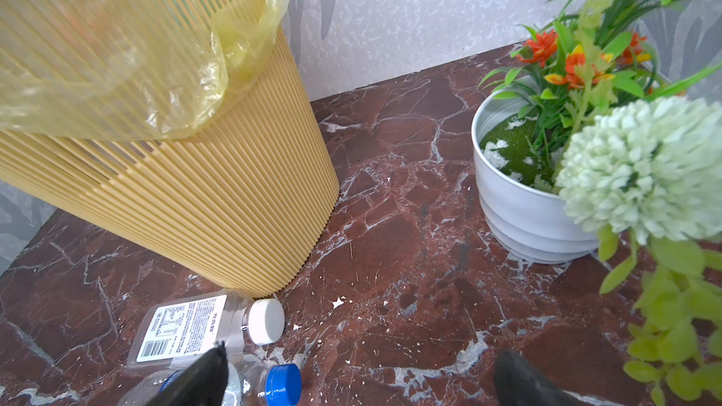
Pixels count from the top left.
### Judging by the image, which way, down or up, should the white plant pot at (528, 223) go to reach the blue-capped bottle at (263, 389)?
down

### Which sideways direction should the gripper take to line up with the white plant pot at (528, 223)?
right

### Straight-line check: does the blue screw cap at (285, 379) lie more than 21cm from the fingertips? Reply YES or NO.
NO

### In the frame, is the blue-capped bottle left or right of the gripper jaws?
left

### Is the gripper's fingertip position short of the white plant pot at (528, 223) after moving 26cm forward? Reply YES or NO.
NO

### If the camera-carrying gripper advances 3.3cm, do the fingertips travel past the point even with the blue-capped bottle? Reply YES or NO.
NO

